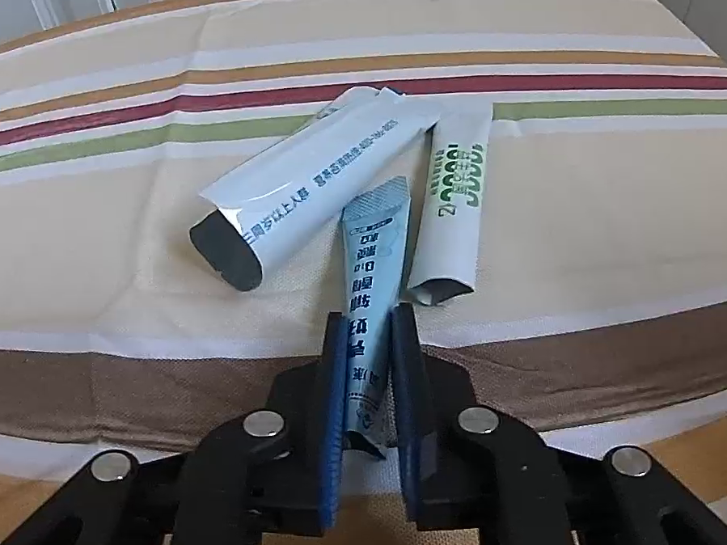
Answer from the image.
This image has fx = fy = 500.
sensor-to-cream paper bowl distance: not found
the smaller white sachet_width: 17 millimeters
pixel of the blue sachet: (372, 284)
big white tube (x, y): (310, 187)
